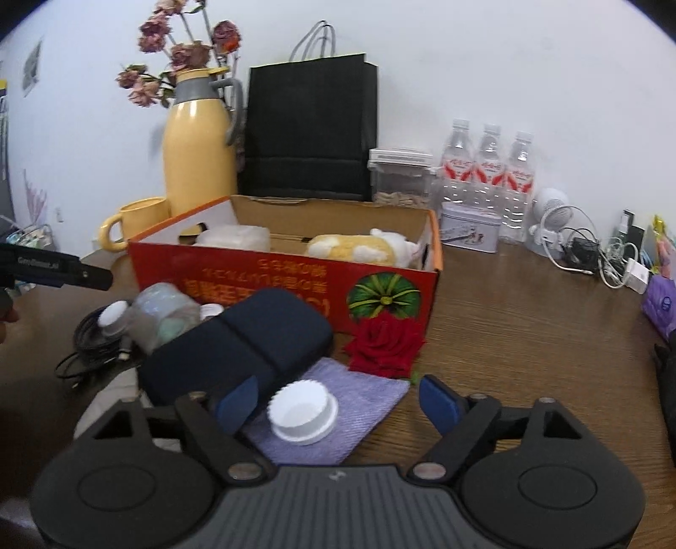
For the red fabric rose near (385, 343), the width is 4.8 centimetres.
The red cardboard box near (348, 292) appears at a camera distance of 25.1 centimetres.
